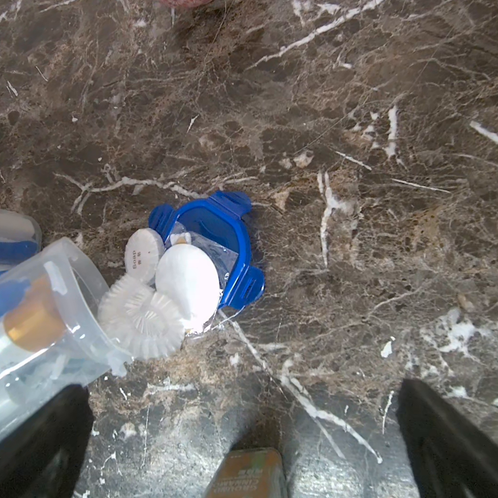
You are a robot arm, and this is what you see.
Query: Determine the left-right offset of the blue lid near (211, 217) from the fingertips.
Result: Left 1.0 inches.
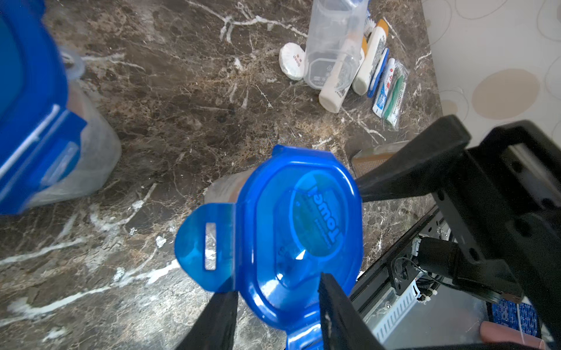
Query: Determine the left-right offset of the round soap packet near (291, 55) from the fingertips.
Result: Right 0.7 inches.
